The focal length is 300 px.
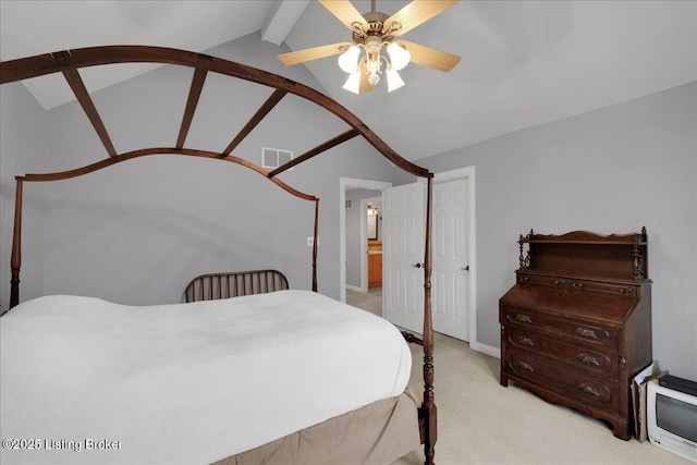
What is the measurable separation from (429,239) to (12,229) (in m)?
2.82

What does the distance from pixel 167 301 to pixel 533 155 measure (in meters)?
3.91

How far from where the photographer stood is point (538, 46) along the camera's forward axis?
2346 mm

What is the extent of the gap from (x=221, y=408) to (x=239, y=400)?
2.6 inches

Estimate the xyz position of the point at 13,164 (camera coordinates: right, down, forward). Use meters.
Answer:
(-2.27, -0.46, 2.07)

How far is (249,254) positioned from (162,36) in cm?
212

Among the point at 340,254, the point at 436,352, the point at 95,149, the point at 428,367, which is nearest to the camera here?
the point at 428,367

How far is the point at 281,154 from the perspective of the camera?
3.70m

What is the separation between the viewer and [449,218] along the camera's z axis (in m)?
3.87

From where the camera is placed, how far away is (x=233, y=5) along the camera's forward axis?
2723 mm

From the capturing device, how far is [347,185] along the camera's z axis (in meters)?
4.22

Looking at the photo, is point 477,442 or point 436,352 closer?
point 477,442

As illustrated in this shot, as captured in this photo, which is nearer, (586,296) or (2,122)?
(2,122)

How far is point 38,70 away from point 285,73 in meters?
3.29

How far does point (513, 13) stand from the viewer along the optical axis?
2238 mm

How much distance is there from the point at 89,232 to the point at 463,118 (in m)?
3.82

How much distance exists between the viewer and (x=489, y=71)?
2.72 meters

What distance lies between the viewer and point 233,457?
1.16 meters

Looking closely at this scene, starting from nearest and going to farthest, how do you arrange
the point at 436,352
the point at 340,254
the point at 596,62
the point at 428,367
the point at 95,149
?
the point at 428,367, the point at 596,62, the point at 95,149, the point at 436,352, the point at 340,254

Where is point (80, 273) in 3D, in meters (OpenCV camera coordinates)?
(-2.36, 0.36, 2.68)

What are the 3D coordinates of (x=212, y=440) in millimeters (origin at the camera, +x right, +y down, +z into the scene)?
(-496, 760, 1114)

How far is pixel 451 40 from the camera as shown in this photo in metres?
2.64

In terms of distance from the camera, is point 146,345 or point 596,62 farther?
point 596,62
